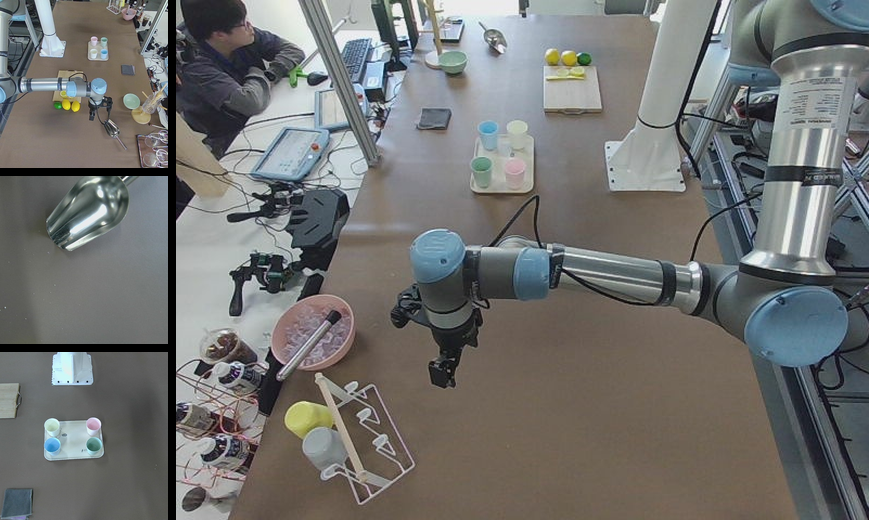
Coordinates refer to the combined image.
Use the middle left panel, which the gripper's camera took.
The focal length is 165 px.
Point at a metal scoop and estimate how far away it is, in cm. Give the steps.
Pixel: (90, 211)
Opposite edges: (72, 187), (114, 226)
Span in the image = √((114 - 72)² + (226 - 187)²) = 57 px
Real span ≈ 9.5 cm
Depth = focal length · real span / span in the image = 165 · 9.5 / 57 = 27.5 cm
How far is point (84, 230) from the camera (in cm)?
28.6
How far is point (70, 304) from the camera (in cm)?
31.7
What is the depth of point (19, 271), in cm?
30.9
